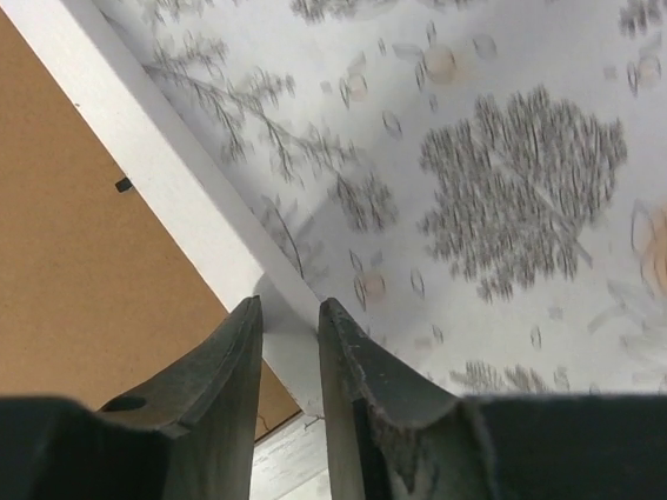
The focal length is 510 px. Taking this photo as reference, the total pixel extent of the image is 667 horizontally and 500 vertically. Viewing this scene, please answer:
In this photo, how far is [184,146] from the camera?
15.6 cm

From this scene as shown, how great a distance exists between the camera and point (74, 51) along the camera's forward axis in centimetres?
14.7

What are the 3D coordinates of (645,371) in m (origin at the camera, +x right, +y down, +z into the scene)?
(0.094, 0.037, 0.161)

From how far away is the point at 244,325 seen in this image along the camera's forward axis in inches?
4.58

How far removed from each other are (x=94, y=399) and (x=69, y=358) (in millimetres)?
17

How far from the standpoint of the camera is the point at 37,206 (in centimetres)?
16.7

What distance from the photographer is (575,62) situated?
0.152 meters

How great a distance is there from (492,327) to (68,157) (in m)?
0.150

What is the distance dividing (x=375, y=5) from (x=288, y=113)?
42mm

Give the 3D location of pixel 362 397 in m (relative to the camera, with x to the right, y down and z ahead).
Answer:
(0.004, 0.022, 0.078)

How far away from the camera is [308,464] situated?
0.173 meters

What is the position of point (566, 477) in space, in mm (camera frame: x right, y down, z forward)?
(14, 14, 32)

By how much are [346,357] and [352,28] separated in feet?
0.359

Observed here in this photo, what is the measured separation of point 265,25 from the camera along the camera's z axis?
16.3cm

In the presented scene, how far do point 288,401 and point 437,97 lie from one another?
4.21 inches

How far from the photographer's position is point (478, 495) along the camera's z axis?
3.3 centimetres

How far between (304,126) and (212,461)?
12.2 cm

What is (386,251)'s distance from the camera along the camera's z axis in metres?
0.168
